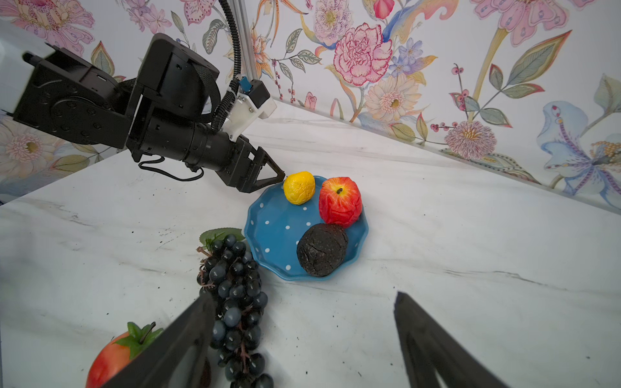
> I'm trying to figure out where the apple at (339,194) is compared to the tips of the gripper fingers. Can you give me x, y, z in inches? The axes follow the camera: x right, y down, z forward.
(2.1, -1.5, 8.8)
